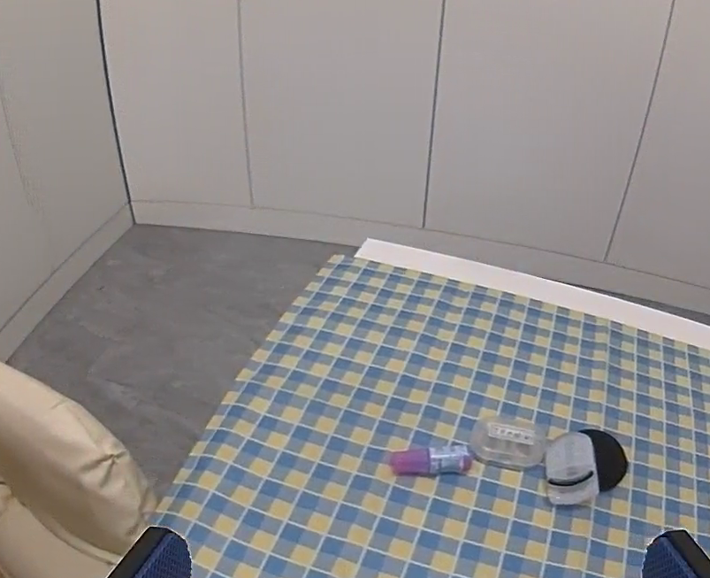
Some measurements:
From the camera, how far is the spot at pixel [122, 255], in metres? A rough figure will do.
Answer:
About 1.5 m
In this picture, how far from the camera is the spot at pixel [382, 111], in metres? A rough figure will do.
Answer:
About 1.2 m
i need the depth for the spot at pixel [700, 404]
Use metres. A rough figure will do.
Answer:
About 0.4 m
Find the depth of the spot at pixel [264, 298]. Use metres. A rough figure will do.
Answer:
About 1.3 m
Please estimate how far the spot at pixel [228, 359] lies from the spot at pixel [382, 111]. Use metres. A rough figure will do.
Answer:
About 0.7 m
